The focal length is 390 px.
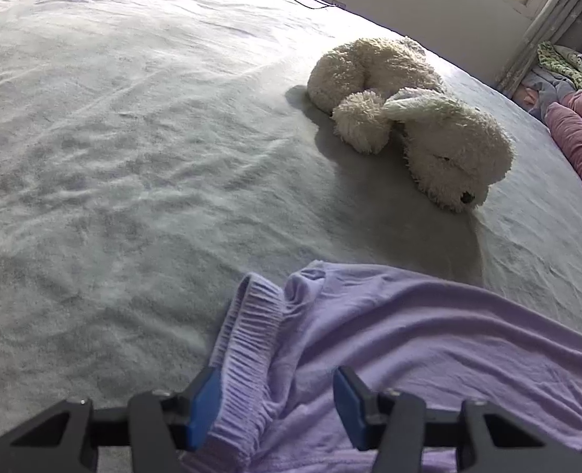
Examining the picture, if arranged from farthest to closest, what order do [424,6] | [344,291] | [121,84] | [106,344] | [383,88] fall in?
[424,6] > [383,88] > [121,84] > [344,291] > [106,344]

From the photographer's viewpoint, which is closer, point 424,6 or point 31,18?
point 31,18

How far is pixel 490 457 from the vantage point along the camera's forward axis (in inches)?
2.42

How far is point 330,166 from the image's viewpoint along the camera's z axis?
0.37m

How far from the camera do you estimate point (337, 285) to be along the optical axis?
25.6 centimetres

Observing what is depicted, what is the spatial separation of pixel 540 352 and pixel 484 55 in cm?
224.5

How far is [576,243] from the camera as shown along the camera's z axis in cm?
53.8

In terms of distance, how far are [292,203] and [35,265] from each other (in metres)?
0.20

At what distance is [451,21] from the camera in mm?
1918

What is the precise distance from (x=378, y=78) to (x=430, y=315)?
32.3 cm

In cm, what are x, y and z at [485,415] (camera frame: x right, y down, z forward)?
(4.9, 4.3, 8.1)

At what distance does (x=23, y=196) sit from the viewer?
0.738 feet

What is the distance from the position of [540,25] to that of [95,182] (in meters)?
2.39

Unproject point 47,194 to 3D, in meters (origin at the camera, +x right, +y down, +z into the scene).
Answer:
(-0.168, -0.034, 0.233)

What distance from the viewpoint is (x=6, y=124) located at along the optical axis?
0.27 meters

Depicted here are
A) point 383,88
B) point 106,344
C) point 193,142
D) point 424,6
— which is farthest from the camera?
point 424,6

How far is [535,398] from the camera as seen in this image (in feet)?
0.83

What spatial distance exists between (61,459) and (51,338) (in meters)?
0.14

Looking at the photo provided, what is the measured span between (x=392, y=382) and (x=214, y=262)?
132 mm

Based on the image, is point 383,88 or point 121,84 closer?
point 121,84

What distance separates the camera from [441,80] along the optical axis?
0.45 metres

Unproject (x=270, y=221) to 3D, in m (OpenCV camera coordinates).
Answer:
(-0.015, -0.011, 0.287)
